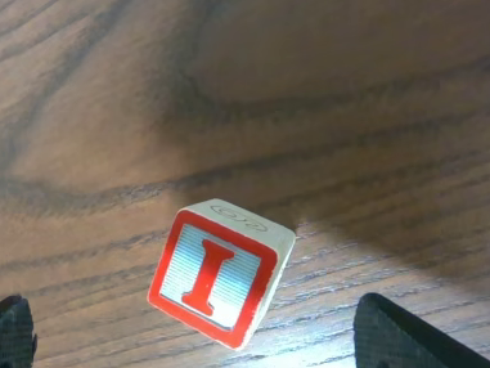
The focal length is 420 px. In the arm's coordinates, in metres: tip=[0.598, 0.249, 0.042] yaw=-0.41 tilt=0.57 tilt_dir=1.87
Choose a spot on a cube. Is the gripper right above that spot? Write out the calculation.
Cube: pixel (228, 247)
Going straight down, the gripper lands at: (212, 308)
Gap right in the image ≈ 0.004 m
Gap up in the image ≈ 0.017 m
Image right, in the arm's axes = (cos(yaw), sin(yaw)) = (cos(-0.41), sin(-0.41)) = (0.917, -0.399)
Image up, in the arm's axes = (-sin(yaw), cos(yaw)) = (0.399, 0.917)
Move = gap right * image right + gap up * image up = 0.004 * (0.917, -0.399) + 0.017 * (0.399, 0.917) = (0.010, 0.014) m
New position = tip + move = (0.598, 0.249) + (0.010, 0.014) = (0.608, 0.263) m
Distance to move = sqrt(0.010^2 + 0.014^2) = 0.017 m
Lined up (within 0.02 m)? 0.017 < 0.02, so yes
